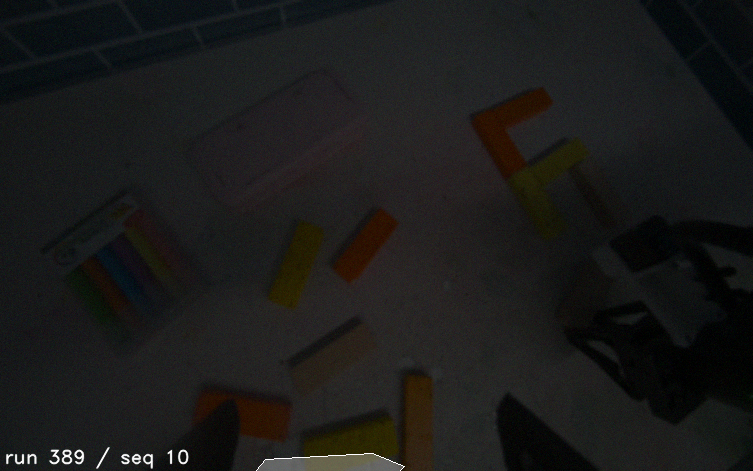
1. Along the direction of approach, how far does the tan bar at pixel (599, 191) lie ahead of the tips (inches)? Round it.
11 inches
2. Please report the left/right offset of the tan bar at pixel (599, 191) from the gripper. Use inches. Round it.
12 inches to the right
